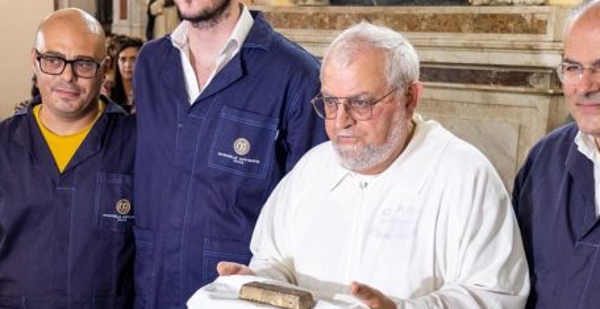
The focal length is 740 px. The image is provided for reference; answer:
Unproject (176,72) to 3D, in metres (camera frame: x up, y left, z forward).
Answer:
(0.23, 0.35, 2.15)

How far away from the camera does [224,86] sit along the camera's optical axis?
2.06 meters

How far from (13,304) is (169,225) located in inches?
20.5

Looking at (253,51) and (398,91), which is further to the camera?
(253,51)

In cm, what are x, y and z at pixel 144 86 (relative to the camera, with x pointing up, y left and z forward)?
(20, 45, 218)

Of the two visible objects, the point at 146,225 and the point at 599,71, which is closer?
the point at 599,71

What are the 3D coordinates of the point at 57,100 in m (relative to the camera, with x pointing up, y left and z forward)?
(0.15, 0.68, 2.12)

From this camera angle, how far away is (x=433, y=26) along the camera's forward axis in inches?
159

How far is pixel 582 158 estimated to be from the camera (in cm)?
172

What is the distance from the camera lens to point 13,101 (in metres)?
8.98

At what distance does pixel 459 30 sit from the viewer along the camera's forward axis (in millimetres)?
3935

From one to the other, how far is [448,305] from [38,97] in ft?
4.65

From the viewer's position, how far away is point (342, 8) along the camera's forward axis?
4491 mm

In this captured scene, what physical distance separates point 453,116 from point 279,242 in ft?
8.01

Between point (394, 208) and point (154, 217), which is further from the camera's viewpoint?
point (154, 217)

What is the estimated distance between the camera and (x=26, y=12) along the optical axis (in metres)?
8.92

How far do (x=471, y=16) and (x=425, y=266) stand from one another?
246 cm

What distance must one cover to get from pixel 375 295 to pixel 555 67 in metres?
2.53

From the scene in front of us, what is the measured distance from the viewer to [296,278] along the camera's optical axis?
1.86m

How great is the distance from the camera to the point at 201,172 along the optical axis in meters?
2.02

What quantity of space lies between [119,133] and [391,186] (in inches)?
34.9
